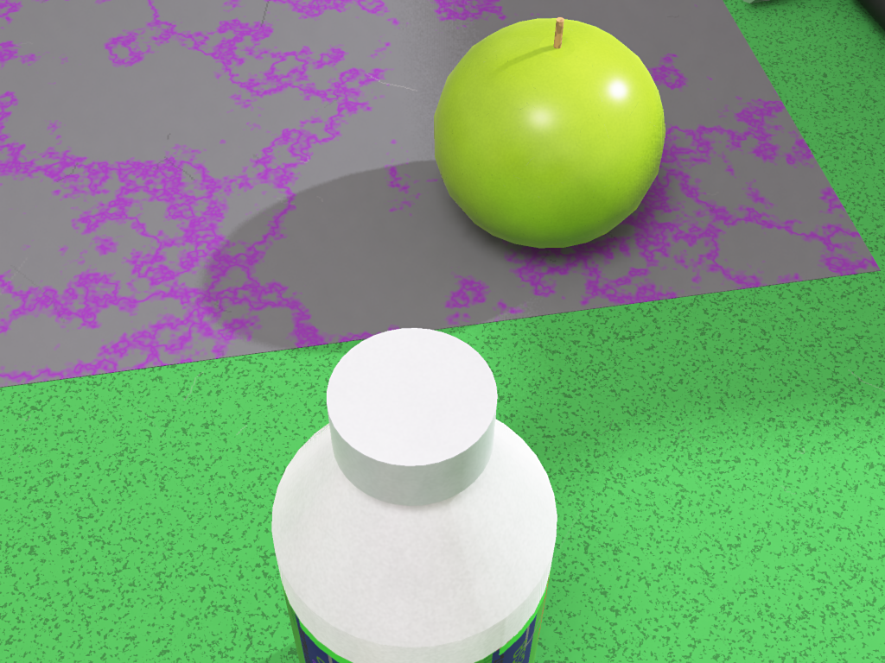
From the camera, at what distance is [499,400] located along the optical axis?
0.359m

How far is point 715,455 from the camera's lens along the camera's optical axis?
34.6cm

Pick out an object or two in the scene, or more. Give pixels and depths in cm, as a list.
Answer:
- bottle (414,514): 19.9 cm

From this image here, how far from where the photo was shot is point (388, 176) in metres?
0.426

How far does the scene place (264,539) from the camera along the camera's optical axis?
1.070ft

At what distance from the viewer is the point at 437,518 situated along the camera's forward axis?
200 millimetres

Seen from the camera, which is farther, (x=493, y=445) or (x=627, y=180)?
(x=627, y=180)

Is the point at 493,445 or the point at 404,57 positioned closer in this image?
the point at 493,445

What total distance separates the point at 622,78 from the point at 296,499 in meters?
0.200

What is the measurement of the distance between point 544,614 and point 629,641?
0.96 inches

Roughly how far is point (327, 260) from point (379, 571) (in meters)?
0.209

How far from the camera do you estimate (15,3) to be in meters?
0.496

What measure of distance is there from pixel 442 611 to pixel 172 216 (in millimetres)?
247

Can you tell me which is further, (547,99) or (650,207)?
(650,207)

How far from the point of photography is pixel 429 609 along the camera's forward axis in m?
0.205

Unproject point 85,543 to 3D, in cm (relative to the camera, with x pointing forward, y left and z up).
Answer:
(32.5, 10.5, -6.2)

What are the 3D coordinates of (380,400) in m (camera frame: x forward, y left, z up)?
(0.194, 0.011, -0.012)

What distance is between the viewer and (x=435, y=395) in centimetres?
19.5
